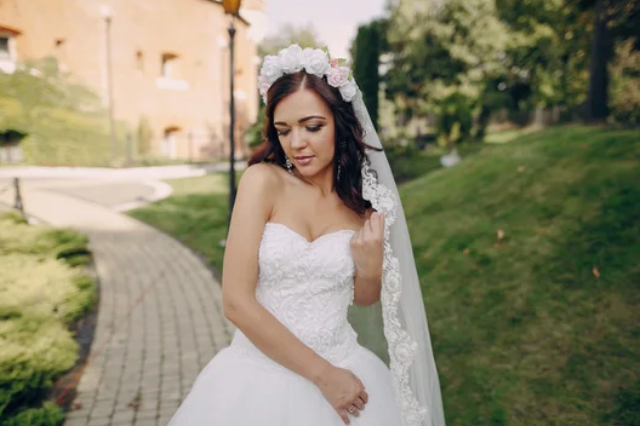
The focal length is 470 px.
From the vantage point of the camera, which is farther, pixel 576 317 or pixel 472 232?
pixel 472 232

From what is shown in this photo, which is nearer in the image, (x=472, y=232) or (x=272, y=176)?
(x=272, y=176)

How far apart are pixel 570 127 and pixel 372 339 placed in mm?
9221

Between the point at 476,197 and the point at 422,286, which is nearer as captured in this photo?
the point at 422,286

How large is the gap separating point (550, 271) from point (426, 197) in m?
3.80

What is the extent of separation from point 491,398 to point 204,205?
1105 cm

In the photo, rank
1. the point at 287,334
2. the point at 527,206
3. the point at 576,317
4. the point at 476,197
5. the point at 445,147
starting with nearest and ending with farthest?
the point at 287,334
the point at 576,317
the point at 527,206
the point at 476,197
the point at 445,147

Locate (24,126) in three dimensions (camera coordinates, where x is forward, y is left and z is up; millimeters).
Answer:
(18487, 11286, 3313)

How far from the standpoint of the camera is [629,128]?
25.7 feet

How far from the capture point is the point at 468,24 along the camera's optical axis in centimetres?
3076

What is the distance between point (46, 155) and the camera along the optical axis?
19.3 metres

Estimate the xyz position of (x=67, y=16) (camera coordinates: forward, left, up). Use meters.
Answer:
(19.38, 10.13, 7.90)

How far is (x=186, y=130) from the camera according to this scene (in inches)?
960

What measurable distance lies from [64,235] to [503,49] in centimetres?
2973

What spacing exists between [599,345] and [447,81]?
30.7 meters

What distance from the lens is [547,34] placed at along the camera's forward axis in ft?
72.7

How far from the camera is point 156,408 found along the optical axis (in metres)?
4.31

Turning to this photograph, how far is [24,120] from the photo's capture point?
1852 centimetres

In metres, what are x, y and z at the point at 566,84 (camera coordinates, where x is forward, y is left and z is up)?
(23.81, -12.69, 6.63)

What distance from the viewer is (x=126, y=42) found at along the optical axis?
837 inches

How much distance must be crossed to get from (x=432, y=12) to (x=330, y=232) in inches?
1326

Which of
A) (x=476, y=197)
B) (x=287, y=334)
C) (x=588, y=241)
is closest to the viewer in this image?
(x=287, y=334)

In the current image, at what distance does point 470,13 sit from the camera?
3069 centimetres
